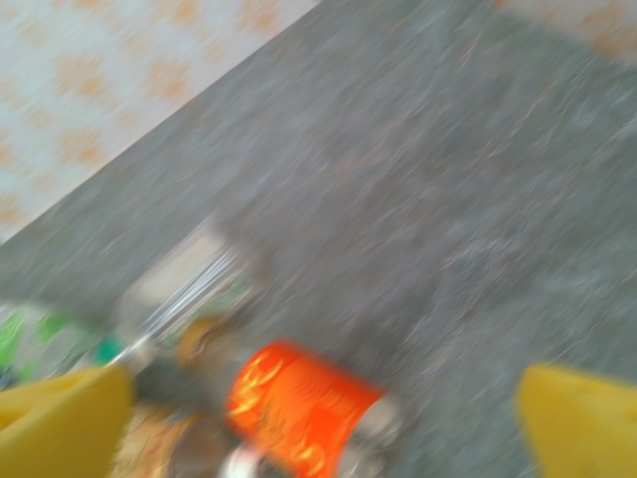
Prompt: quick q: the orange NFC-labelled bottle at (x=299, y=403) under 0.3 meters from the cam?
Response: Yes

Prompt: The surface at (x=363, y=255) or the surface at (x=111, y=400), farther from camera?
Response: The surface at (x=363, y=255)

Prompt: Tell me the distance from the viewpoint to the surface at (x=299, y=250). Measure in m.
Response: 0.319 meters

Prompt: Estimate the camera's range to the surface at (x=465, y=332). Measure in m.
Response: 0.238 meters

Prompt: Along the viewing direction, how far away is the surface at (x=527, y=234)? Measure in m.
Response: 0.250 meters

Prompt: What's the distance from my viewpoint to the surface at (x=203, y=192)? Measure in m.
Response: 0.406 meters

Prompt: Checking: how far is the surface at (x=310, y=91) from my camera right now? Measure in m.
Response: 0.413 meters

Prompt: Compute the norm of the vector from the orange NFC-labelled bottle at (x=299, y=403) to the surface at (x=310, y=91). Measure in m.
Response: 0.322 meters

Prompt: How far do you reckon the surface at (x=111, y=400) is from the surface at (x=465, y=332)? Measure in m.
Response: 0.204 meters

